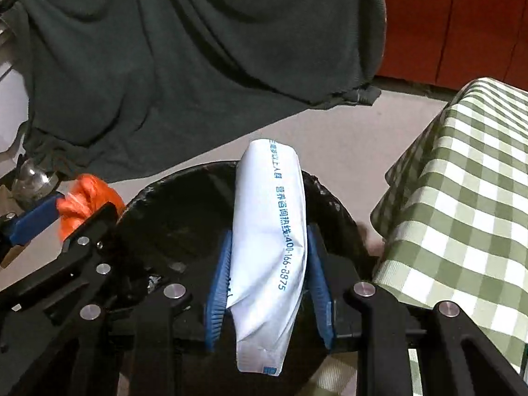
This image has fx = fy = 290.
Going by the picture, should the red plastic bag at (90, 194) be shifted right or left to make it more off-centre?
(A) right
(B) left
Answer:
B
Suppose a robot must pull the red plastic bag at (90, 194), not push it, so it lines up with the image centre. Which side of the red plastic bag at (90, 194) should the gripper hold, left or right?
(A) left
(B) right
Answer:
B
